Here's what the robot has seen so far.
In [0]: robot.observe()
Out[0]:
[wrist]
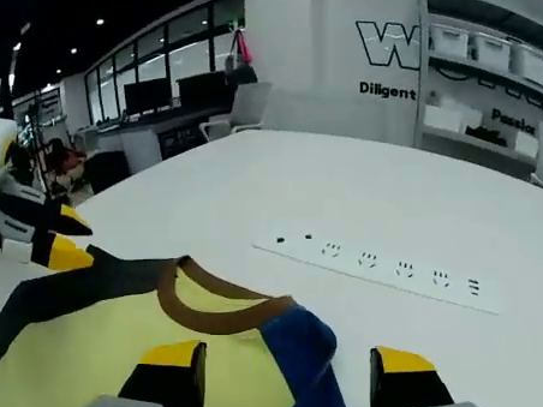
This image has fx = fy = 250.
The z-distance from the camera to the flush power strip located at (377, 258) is 25.4 cm.
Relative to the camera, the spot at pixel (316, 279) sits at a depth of 23.5 cm.
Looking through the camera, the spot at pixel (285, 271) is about 24.9 cm away.
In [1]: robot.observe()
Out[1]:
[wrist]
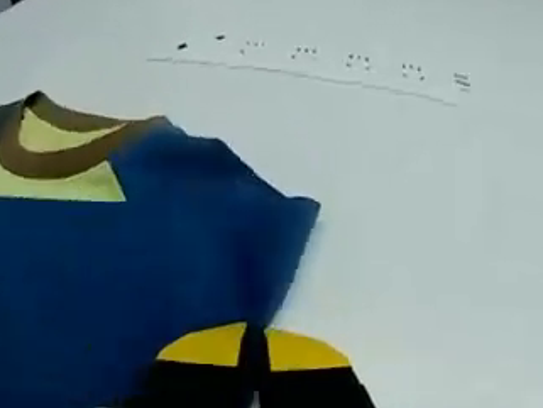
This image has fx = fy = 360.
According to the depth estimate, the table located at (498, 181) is 17.3 cm from the camera.
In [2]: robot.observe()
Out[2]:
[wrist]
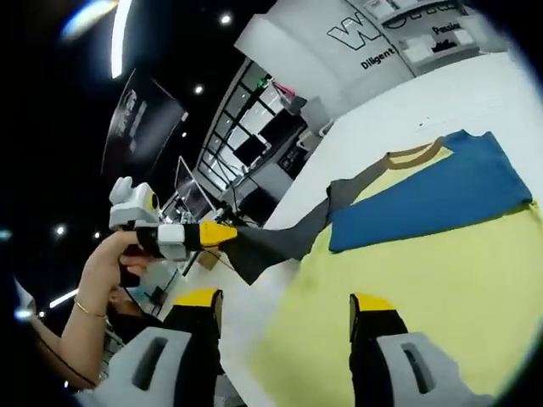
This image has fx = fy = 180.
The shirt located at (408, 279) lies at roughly 13.9 cm from the camera.
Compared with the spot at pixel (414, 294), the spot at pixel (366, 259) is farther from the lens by 7.8 cm.
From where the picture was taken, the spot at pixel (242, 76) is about 292.1 cm away.
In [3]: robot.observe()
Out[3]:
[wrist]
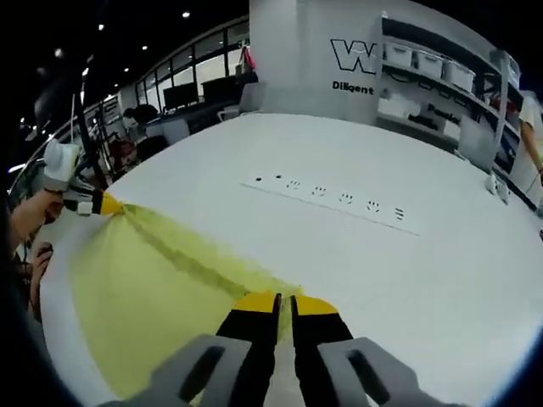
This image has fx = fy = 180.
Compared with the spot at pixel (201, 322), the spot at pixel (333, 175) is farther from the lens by 18.1 cm.
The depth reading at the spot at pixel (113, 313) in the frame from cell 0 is 19.5 cm.
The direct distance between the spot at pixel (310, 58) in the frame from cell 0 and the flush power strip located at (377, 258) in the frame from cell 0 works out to 224.4 cm.
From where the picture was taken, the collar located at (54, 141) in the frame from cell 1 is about 18.9 cm away.
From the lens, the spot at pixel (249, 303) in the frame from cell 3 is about 9.1 cm away.
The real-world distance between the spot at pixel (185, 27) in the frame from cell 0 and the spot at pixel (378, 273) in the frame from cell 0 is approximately 425.9 cm.
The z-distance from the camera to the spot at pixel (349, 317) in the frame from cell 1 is 13.1 cm.
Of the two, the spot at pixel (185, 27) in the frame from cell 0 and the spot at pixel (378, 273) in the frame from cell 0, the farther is the spot at pixel (185, 27) in the frame from cell 0.
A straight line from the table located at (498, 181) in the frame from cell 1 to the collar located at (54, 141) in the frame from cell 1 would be 26.5 cm long.
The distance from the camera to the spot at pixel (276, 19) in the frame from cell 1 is 30.6 cm.
